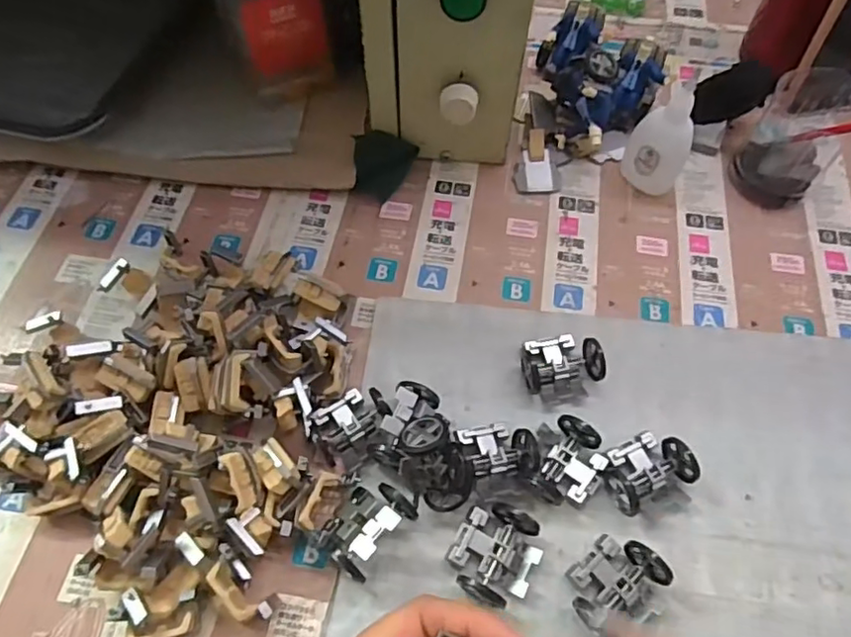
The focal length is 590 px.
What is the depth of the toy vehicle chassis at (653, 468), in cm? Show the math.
Edge pixels: (607, 490), (689, 446)
Real span ≈ 5.3 cm
Span in pixels = √((689 - 607)² + (490 - 446)²) = 93 px
Depth = focal length · real span / span in pixels = 590 · 5.3 / 93 = 33.6 cm
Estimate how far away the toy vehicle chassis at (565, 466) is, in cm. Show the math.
Edge pixels: (589, 424), (554, 504)
Real span ≈ 5.1 cm
Span in pixels = √((589 - 554)² + (504 - 424)²) = 87 px
Depth = focal length · real span / span in pixels = 590 · 5.1 / 87 = 34.6 cm
